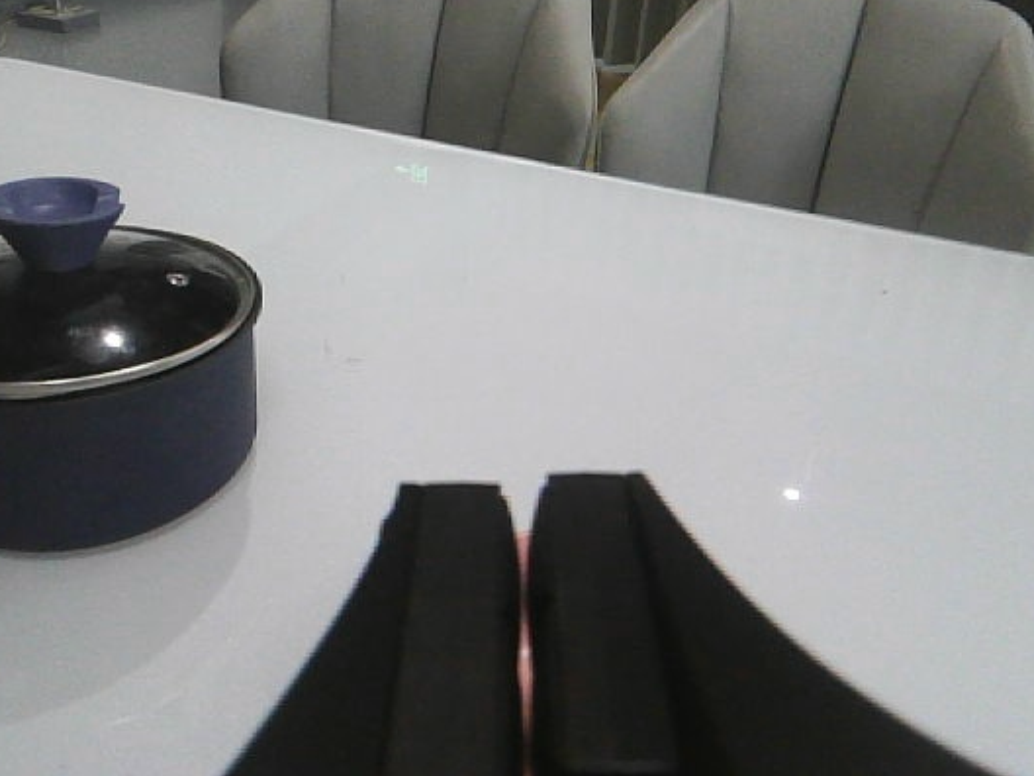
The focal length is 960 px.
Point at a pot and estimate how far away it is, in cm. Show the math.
Pixel: (69, 355)
Edge pixels: (71, 179), (71, 547)
Apparent size = 547 − 179 = 368 px
True size ≈ 16.6 cm
Depth = focal length × true size / apparent size = 960 × 16.6 / 368 = 43.3 cm
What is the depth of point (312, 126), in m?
0.95
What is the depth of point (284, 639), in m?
0.39
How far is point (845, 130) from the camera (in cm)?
103.2
